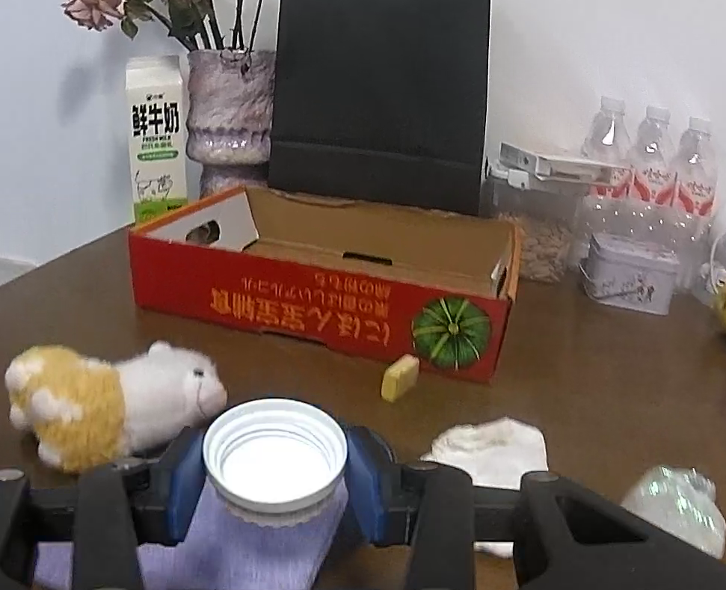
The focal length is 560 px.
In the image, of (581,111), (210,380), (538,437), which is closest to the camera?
(210,380)

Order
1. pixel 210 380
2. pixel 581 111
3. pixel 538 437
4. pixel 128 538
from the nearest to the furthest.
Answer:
pixel 128 538 → pixel 210 380 → pixel 538 437 → pixel 581 111

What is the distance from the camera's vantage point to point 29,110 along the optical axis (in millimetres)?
849

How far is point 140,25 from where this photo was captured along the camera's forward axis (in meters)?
0.746

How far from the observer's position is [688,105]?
0.605 meters

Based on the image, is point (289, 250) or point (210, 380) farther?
point (289, 250)

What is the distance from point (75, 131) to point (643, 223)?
891mm

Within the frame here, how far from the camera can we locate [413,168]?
618 millimetres

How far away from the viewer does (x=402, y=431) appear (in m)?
0.352

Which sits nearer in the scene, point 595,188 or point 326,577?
point 326,577

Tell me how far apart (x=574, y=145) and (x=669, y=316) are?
248mm

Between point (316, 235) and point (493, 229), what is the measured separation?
0.679ft

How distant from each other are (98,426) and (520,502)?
9.34 inches

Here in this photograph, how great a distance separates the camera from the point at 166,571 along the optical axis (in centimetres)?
19.0

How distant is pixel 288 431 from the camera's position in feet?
0.468

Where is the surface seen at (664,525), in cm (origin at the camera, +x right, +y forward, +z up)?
(14.2, 21.2, -10.2)

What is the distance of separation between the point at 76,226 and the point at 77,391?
2.530 ft

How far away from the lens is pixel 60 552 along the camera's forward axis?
0.672ft

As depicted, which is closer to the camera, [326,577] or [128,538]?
[128,538]

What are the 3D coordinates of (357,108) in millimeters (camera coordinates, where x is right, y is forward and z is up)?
(-3, 615, 214)

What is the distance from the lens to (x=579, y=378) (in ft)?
1.415

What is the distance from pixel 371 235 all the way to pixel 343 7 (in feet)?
0.881

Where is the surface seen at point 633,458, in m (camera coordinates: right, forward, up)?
(0.189, 0.337, -0.108)
